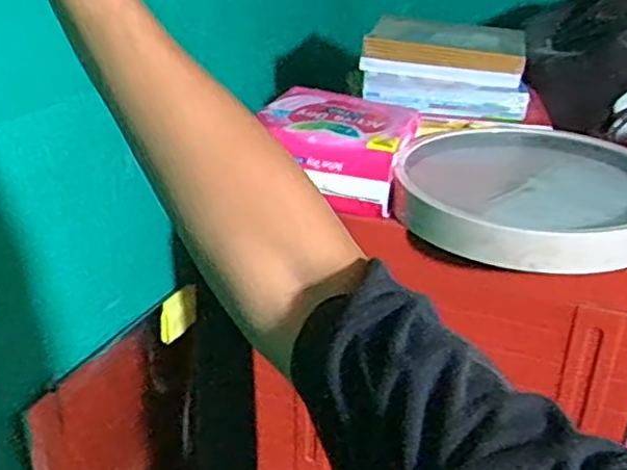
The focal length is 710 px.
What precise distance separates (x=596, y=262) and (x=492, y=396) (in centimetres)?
42.6

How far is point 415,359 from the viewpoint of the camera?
30.0 centimetres

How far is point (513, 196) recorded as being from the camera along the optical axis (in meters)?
0.779

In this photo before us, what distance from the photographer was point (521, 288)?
0.724 m

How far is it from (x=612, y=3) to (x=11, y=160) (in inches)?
29.72

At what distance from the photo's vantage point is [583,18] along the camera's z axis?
3.258 feet

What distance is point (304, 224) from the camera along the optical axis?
0.354m

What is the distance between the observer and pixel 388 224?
756 millimetres

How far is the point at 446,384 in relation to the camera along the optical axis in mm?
292

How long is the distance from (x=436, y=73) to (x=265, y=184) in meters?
0.636

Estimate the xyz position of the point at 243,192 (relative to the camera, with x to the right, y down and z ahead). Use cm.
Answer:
(-3.5, -2.1, 35.4)

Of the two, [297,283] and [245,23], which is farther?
[245,23]

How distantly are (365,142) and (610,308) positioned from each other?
293 mm

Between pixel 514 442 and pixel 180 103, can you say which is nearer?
pixel 514 442

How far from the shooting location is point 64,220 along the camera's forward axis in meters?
0.781

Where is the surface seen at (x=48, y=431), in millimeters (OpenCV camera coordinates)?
(-465, 343, 1246)

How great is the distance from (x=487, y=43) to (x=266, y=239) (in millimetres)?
687

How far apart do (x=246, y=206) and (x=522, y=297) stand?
46.0cm

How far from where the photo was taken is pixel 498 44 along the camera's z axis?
3.075 ft

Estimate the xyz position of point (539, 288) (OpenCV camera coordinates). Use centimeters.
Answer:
(22.5, 5.3, 71.6)

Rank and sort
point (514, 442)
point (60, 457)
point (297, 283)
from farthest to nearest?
point (60, 457) > point (297, 283) > point (514, 442)

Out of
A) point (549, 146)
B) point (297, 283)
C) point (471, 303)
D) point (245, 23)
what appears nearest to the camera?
point (297, 283)

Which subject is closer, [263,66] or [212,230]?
[212,230]
